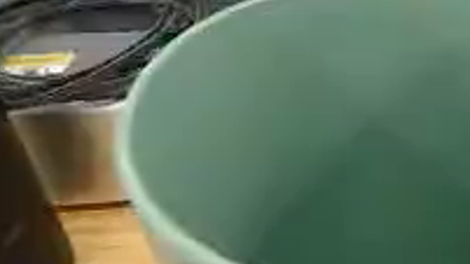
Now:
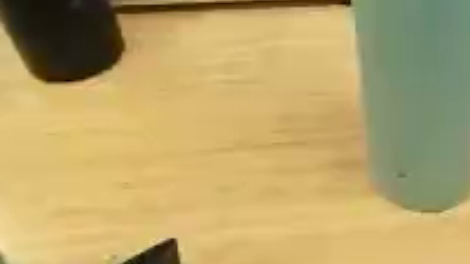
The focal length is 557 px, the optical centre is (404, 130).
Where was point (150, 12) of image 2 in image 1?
[110, 210]
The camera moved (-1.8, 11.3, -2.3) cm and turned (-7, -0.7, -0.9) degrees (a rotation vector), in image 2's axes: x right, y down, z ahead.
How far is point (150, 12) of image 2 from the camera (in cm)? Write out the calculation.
Match in image 1: (110, 210)
Lens distortion: small
Corrected for the turn = (110, 210) rotated by (7, 0.7, 0.9) degrees = (121, 137)
Shift in y = 137 - 12 = 125 px
Pixels from centre = 137 - 130 = 7 px
Depth = (focal length * move down - pixels from centre * move ahead) / shift = (557 * 11.3 - 7 * (-2.3)) / 125 = (6294.1 - (-16.1)) / 125 = 6310.2 / 125 = 50.5 cm
